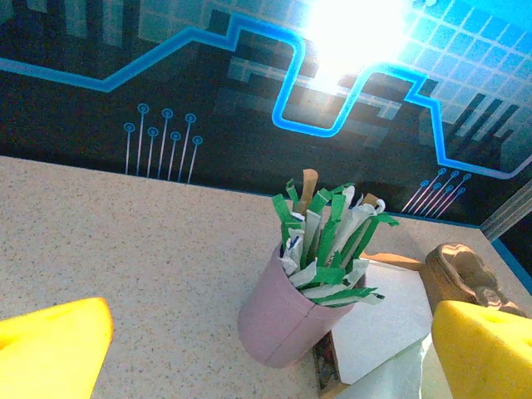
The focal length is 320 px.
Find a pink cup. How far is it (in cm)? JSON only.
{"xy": [283, 319], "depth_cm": 33.9}
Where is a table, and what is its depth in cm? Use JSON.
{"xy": [125, 241], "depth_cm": 46.8}
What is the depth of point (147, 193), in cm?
54.9
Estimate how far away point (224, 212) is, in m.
0.57
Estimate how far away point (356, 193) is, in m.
0.70
